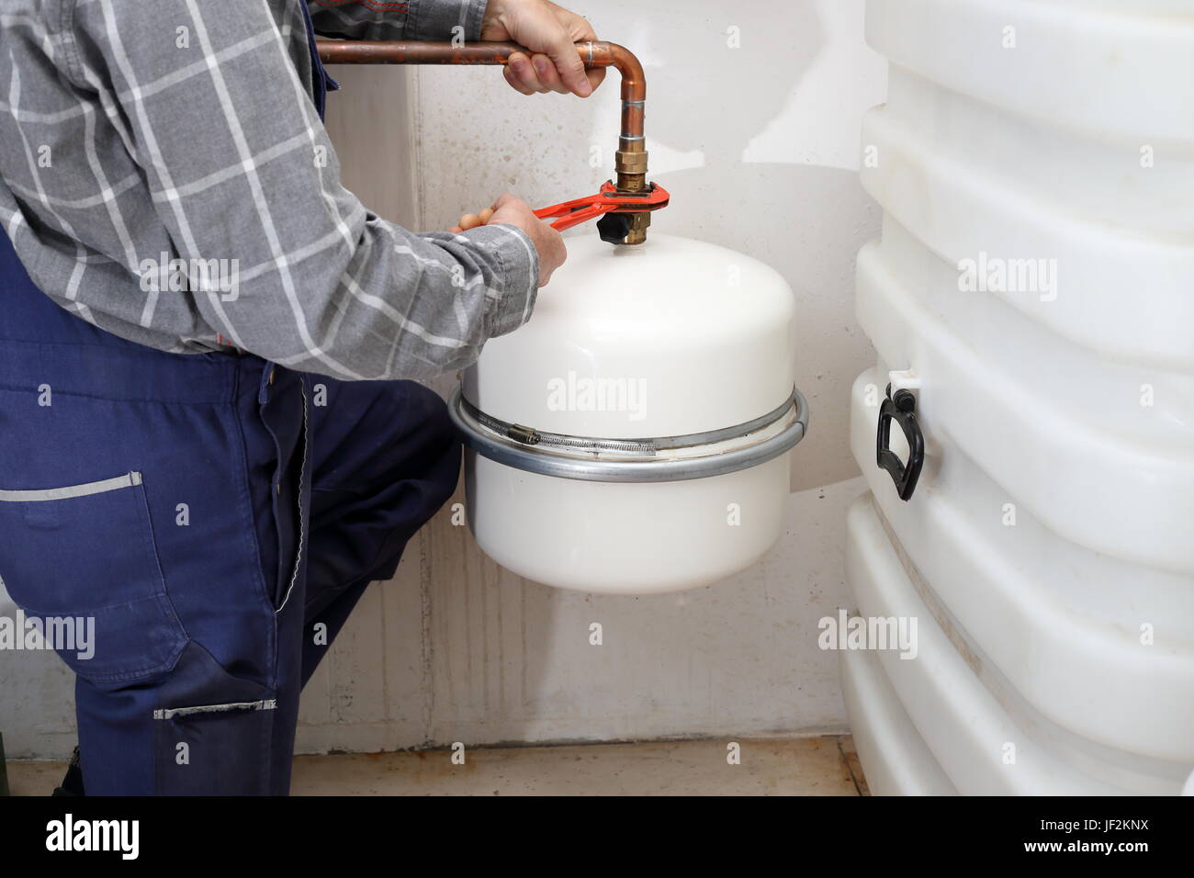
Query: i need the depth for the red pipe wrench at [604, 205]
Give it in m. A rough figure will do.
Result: It's 2.02 m away.
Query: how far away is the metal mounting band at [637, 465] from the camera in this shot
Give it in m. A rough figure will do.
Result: Close to 1.89 m.
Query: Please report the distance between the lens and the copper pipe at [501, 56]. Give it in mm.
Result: About 2017 mm.
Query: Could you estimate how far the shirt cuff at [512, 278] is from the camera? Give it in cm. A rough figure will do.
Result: Close to 180 cm.
